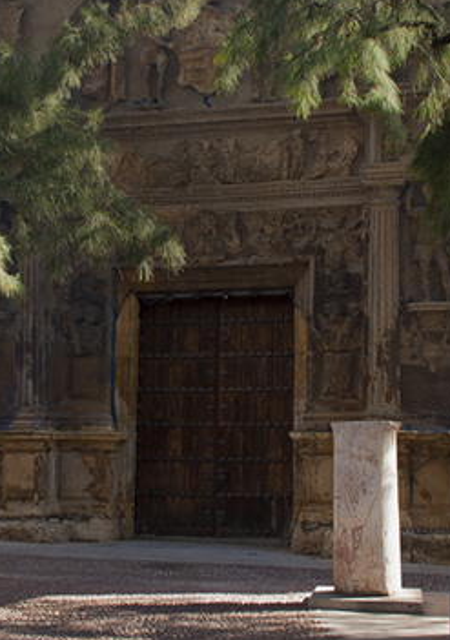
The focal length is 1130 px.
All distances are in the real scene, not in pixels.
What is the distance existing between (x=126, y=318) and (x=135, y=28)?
3.58 m

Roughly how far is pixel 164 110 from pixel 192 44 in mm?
836

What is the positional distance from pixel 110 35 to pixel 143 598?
5345 mm

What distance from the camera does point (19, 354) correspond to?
42.9ft

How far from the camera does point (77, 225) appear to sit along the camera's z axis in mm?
10701

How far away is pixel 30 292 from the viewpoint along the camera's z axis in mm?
13202

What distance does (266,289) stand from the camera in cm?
1277

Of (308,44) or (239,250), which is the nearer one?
(308,44)

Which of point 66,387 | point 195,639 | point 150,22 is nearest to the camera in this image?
point 195,639

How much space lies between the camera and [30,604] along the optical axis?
8.05m

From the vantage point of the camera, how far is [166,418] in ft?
42.9

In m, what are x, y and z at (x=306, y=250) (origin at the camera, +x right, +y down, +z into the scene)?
(0.91, -0.77, 12.48)

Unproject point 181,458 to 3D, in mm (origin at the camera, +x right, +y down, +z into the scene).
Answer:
(-506, 1602, 13047)

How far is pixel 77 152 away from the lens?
9.23m

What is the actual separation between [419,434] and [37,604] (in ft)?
16.1

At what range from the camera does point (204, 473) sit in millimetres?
12942

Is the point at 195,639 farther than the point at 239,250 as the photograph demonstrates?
No

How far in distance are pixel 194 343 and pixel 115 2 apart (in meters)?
4.25

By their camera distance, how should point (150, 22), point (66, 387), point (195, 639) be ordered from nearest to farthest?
point (195, 639)
point (150, 22)
point (66, 387)

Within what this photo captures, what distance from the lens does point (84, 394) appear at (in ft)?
43.0

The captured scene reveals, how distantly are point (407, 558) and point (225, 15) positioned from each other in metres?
6.51

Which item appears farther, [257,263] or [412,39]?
[257,263]

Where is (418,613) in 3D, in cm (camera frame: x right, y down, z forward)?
(135, 205, 790)
